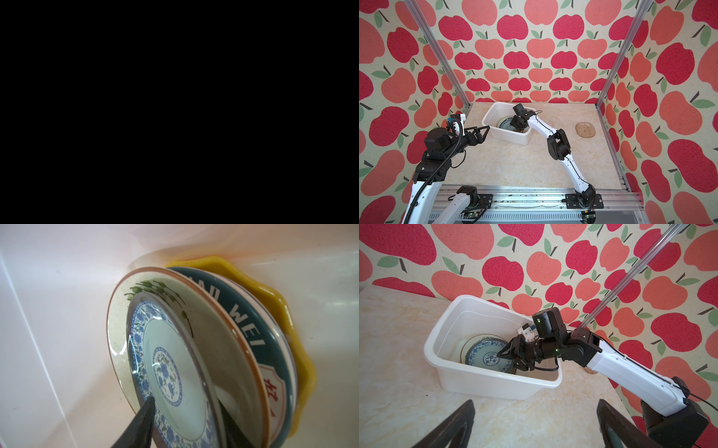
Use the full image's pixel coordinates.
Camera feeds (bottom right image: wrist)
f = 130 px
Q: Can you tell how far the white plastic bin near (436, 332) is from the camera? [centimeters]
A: 26.4 centimeters
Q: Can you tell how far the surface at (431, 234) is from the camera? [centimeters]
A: 40.5 centimeters
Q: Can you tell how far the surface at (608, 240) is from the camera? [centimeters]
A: 60.8 centimeters
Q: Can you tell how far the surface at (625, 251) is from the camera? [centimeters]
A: 67.8 centimeters
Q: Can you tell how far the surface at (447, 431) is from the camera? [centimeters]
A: 6.7 centimeters
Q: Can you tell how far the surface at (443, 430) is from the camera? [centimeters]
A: 6.6 centimeters
